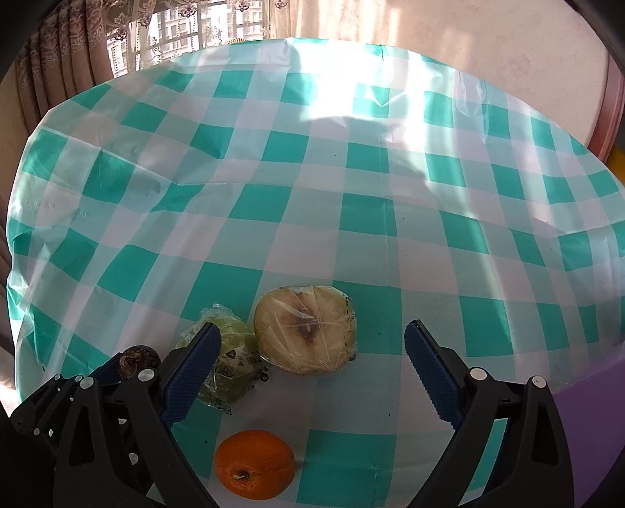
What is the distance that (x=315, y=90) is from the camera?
299 mm

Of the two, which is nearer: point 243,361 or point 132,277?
point 243,361

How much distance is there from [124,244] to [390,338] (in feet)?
0.917

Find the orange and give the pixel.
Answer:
(254,463)

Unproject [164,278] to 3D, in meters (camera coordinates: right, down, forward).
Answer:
(-0.134, 0.017, 0.185)

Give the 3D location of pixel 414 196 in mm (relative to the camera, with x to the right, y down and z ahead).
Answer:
(118, -74, 259)

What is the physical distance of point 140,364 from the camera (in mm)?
118

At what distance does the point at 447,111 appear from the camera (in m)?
0.281

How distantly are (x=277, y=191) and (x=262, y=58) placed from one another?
0.249m

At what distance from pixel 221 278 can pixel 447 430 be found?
20.9 centimetres

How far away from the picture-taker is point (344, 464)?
107mm

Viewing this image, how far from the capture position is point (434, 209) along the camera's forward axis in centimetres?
24.7

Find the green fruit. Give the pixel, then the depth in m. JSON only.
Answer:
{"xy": [231, 364], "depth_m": 0.116}

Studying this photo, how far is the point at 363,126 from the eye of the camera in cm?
31.5

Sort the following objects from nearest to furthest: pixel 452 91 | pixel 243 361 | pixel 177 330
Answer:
1. pixel 243 361
2. pixel 177 330
3. pixel 452 91

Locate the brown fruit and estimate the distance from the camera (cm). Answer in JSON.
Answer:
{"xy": [137, 362], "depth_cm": 11.8}

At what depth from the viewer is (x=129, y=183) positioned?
0.220 m

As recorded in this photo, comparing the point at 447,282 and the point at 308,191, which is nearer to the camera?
the point at 447,282

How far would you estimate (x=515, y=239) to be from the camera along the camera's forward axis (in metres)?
0.225

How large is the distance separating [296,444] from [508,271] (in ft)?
0.834
